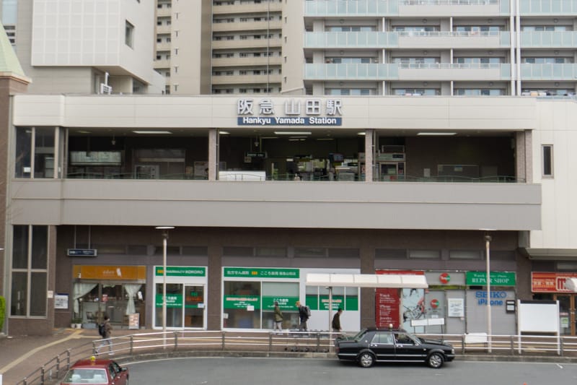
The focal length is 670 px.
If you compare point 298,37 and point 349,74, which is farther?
point 298,37

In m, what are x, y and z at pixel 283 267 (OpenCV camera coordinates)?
(-0.21, 3.28, 29.53)

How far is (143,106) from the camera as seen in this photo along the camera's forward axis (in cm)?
2923

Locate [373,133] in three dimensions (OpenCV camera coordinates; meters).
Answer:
(3.70, -2.55, 29.48)

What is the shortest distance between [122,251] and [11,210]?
4918mm

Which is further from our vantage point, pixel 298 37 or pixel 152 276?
pixel 298 37

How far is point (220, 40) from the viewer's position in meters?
76.2

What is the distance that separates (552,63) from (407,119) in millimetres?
31390

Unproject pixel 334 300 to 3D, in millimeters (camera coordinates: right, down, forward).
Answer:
(1988, 4666, 29297)

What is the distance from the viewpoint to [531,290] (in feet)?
94.4

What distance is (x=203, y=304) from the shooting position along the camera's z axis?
29.6 meters

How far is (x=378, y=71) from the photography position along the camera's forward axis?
54094 mm

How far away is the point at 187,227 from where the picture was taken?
2991cm

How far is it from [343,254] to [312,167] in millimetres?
5748

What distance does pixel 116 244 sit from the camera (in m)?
30.1

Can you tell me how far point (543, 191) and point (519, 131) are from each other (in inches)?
107

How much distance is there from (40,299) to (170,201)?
6768 millimetres

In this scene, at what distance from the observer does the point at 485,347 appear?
25094 mm

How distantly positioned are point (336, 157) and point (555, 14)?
31.9 metres

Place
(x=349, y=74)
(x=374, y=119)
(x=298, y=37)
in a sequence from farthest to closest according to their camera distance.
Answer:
(x=298, y=37)
(x=349, y=74)
(x=374, y=119)

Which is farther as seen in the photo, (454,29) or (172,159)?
(454,29)

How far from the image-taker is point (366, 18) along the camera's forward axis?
55750 mm

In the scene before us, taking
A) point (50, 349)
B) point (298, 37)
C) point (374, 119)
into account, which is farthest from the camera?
point (298, 37)
